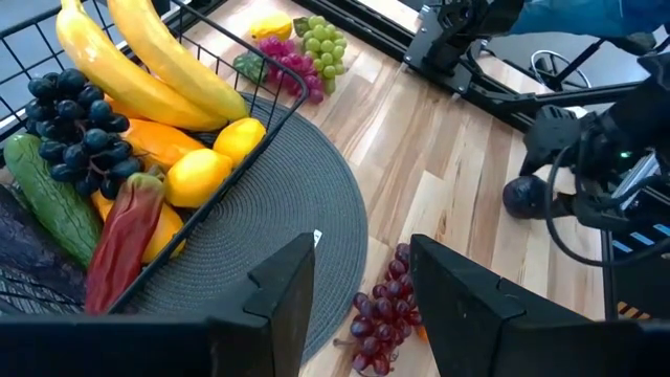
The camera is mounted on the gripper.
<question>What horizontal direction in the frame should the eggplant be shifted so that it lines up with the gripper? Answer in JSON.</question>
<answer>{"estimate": "right"}</answer>
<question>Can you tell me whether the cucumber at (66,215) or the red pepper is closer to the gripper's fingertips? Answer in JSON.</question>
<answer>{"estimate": "red pepper"}</answer>
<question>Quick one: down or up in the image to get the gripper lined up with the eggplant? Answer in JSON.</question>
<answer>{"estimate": "down"}</answer>
